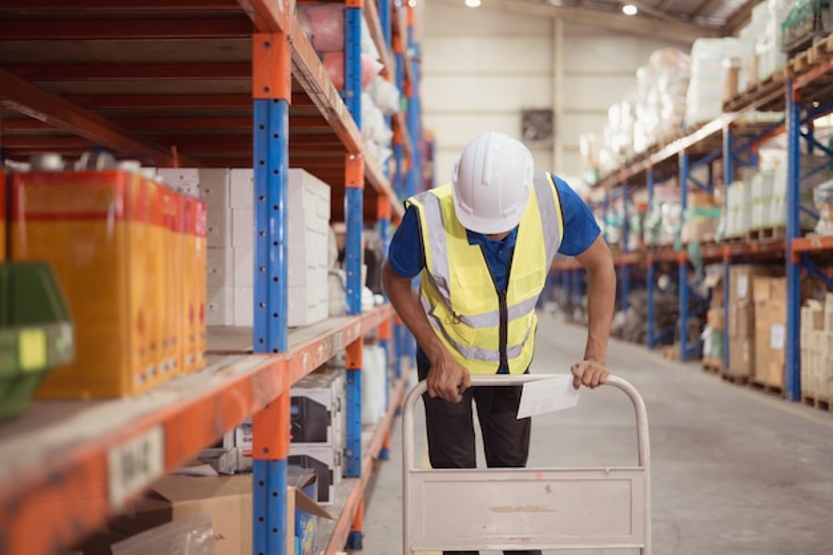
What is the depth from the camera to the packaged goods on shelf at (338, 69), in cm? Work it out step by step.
Edges: (323, 66), (383, 66)
True size across the line of sight ≈ 30.5 cm
Apparent size = 383 - 323 = 60 px
Focal length ≈ 870 px
Distance from the camera = focal length * true size / apparent size = 870 * 30.5 / 60 = 442.2 cm
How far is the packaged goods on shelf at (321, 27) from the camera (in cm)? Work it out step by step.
Edges: (320, 3), (320, 52)
True size across the line of sight ≈ 24.4 cm
Apparent size = 52 - 3 = 49 px
Distance from the camera = focal length * true size / apparent size = 870 * 24.4 / 49 = 433.2 cm
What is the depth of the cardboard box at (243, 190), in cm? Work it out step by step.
Edges: (241, 168), (241, 207)
True size across the line of sight ≈ 12.5 cm
Apparent size = 207 - 168 = 39 px
Distance from the camera = focal length * true size / apparent size = 870 * 12.5 / 39 = 278.8 cm
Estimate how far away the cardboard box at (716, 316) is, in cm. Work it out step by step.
Edges: (716, 307), (716, 329)
True size across the line of sight ≈ 27.5 cm
Apparent size = 329 - 307 = 22 px
Distance from the camera = focal length * true size / apparent size = 870 * 27.5 / 22 = 1087.5 cm
